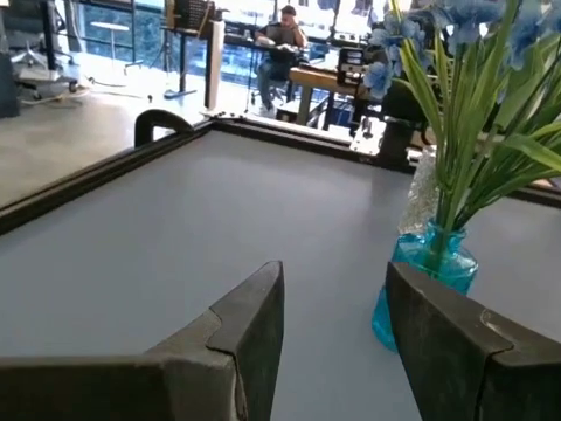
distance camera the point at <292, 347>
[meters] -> ~0.297 m
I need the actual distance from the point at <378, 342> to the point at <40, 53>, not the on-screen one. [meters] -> ~4.553 m
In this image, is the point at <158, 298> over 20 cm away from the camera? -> yes
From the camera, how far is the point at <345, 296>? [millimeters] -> ~362 mm
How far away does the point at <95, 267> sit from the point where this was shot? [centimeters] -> ~35.0 cm
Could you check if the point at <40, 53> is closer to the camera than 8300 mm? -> yes
